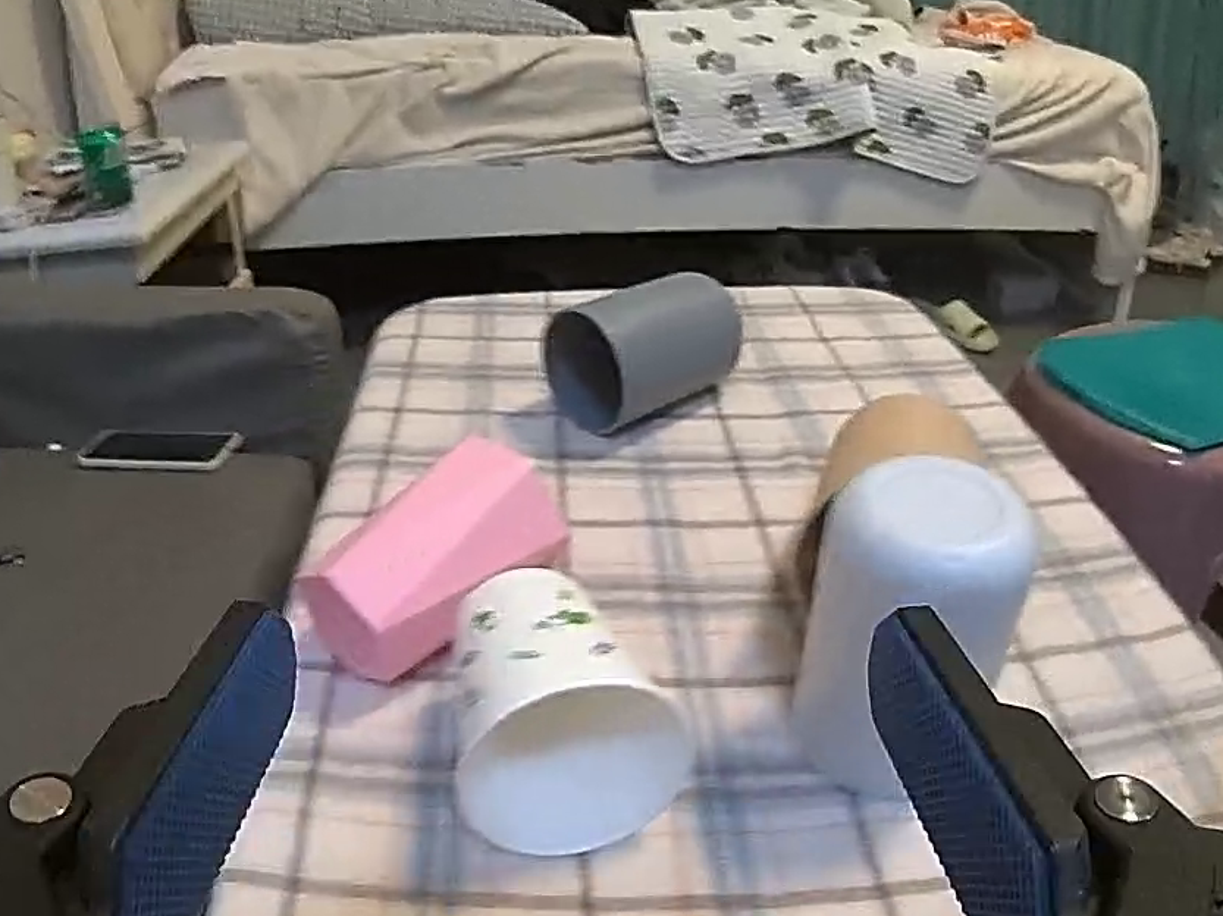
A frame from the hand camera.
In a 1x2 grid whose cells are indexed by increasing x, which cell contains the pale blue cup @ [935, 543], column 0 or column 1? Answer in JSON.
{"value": "column 1"}
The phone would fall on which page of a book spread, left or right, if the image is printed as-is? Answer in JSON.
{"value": "left"}
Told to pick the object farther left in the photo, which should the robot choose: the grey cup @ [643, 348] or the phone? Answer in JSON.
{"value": "the phone"}
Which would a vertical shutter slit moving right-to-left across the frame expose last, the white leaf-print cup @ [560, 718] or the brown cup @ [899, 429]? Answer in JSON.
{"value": "the white leaf-print cup"}
